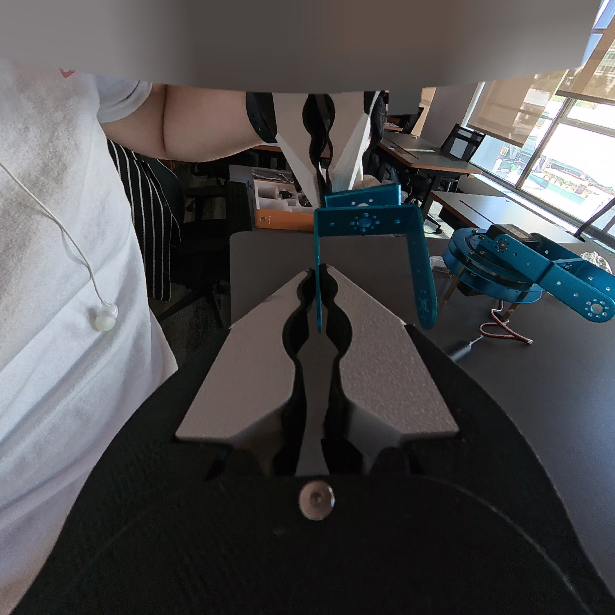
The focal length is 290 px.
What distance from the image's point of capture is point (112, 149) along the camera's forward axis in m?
1.011

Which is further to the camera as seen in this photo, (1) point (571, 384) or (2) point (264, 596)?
(1) point (571, 384)

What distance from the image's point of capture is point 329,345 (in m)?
0.293

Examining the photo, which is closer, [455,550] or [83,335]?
[455,550]

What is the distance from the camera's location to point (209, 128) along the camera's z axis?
1.051 ft

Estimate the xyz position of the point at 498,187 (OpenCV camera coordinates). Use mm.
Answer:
(2665, -1675, 3873)

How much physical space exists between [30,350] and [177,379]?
0.441 ft

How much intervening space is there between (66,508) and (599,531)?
1.149ft

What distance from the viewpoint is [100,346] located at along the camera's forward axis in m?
0.204

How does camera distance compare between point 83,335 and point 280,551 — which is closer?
point 280,551

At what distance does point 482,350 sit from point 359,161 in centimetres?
25.2

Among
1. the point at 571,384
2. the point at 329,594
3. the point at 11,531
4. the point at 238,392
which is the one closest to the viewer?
the point at 329,594

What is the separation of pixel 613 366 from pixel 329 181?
402 millimetres

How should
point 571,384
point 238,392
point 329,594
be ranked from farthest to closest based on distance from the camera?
point 571,384, point 238,392, point 329,594

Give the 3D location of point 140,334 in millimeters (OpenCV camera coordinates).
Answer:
(-135, 21, 248)

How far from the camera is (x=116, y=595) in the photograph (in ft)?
0.143

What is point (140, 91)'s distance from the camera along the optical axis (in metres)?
0.295

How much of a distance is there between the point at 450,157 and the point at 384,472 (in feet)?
11.179

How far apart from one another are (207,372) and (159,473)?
0.085 feet

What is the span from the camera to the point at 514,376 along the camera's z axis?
0.294 m

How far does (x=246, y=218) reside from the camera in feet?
4.134

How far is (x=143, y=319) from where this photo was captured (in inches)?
9.96

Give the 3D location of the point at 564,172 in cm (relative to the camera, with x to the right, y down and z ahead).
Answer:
(301.4, -159.0, 320.8)
